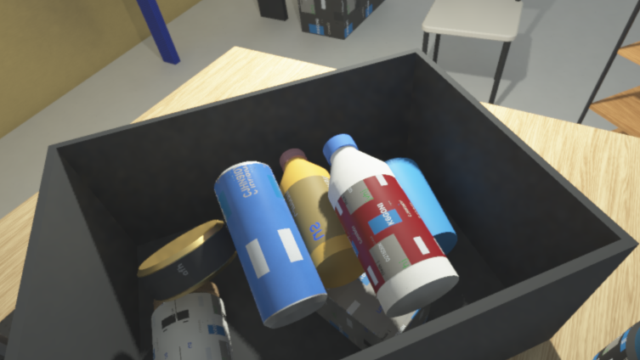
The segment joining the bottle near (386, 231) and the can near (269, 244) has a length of 0.091 m.
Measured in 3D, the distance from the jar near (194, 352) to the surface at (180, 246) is 0.091 m.
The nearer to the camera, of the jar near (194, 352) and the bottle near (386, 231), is the bottle.
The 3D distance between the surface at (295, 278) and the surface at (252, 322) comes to 0.161 m.
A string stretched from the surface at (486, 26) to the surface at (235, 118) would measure 1.746 m.
